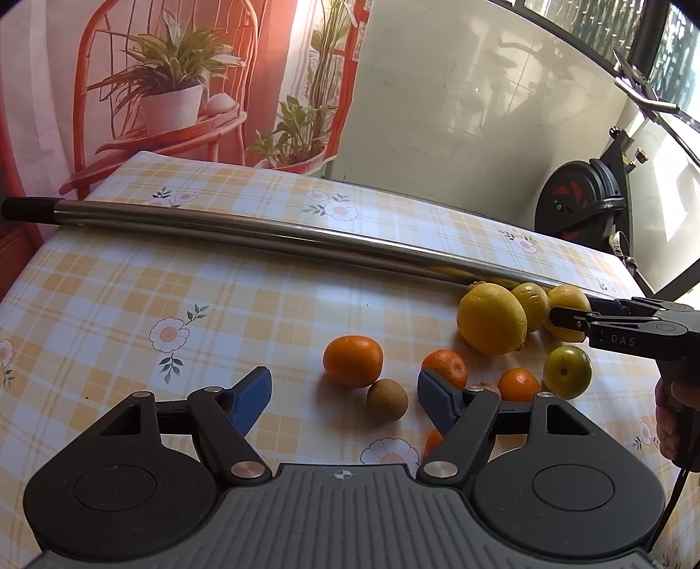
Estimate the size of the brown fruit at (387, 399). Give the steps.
Actual size ≈ 2.6 cm
Edges: (372, 416), (401, 386)
Size in pixels = √((401 − 372)² + (416 − 386)²) = 42 px
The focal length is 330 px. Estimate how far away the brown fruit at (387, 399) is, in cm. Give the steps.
Depth = focal length × actual size / size in pixels = 330 × 2.6 / 42 = 20.4 cm
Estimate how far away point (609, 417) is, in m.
0.231
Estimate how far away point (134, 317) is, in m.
0.213
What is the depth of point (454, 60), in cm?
96.6
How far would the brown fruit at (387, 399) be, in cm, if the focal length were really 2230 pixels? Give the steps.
Depth = focal length × actual size / size in pixels = 2230 × 2.6 / 42 = 138.0 cm
